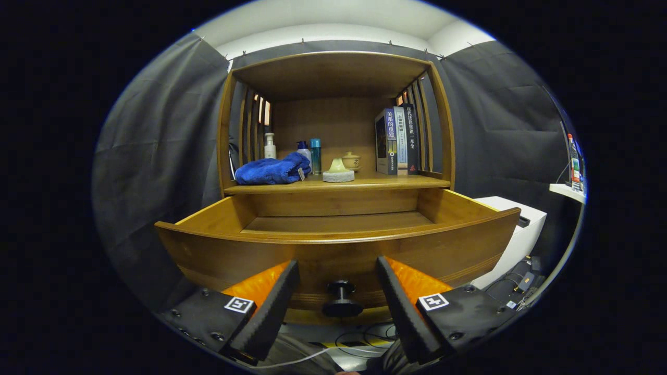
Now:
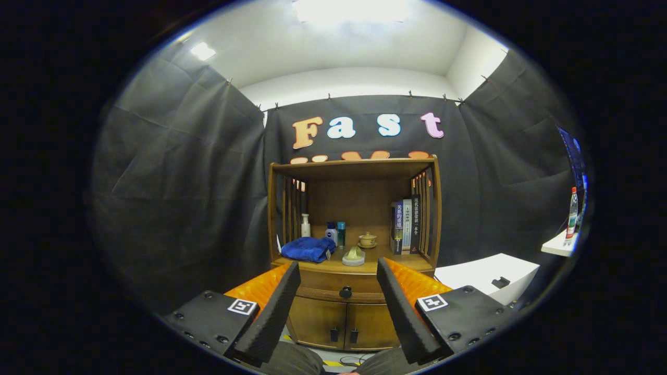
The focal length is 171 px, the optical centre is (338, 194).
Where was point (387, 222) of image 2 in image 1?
[372, 142]
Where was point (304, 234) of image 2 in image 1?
[268, 157]
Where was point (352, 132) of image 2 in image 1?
hidden
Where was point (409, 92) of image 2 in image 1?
[389, 42]
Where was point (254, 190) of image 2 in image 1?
[211, 133]
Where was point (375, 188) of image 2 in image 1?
[355, 106]
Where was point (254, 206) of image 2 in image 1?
[212, 150]
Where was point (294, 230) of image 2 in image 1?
[255, 155]
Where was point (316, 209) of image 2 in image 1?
[283, 133]
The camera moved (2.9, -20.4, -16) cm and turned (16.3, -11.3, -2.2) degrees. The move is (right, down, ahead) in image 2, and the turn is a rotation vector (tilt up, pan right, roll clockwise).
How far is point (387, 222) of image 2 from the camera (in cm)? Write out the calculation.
In image 1: (372, 142)
Lens distortion: too large to triangulate
Depth by eye ≈ 85.3 cm
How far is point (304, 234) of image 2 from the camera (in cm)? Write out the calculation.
In image 1: (268, 157)
Lens distortion: too large to triangulate
Depth by eye ≈ 81.0 cm
